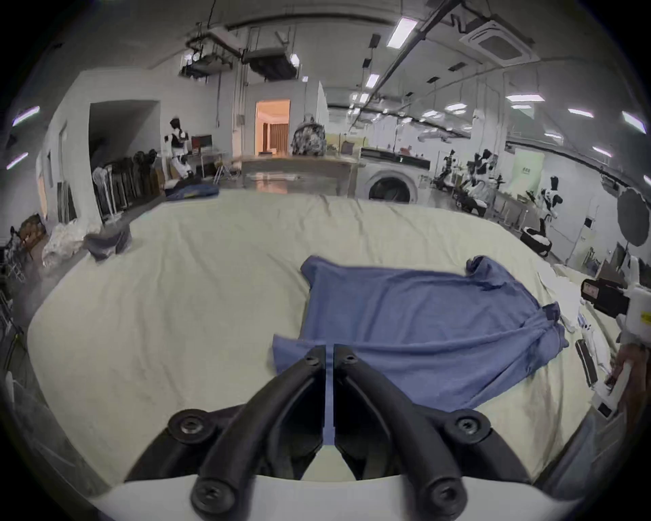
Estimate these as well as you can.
Which is farther from the spot the photo was taken from, the spot at pixel x=487, y=344 or the spot at pixel x=422, y=225?
spot at pixel x=422, y=225

Need to know the nearer one: the spot at pixel x=469, y=328 or the spot at pixel x=329, y=162.
spot at pixel x=469, y=328

Guess how far the spot at pixel x=240, y=240 is from the lens. Use cm. Just the number.
46.3

is the spot at pixel x=394, y=235 further away than 45 centimeters from cam
yep

Is the separation between the spot at pixel x=214, y=326 and the camera under 50 centimeters?
yep

